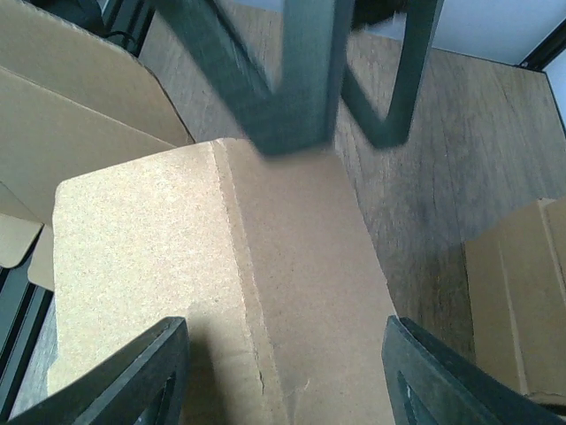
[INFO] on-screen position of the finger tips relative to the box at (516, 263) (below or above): below
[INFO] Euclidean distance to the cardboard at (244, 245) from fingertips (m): 0.03
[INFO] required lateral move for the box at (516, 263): right
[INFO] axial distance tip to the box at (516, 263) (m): 0.24
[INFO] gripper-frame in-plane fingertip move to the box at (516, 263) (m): right: 0.25 and down: 0.13
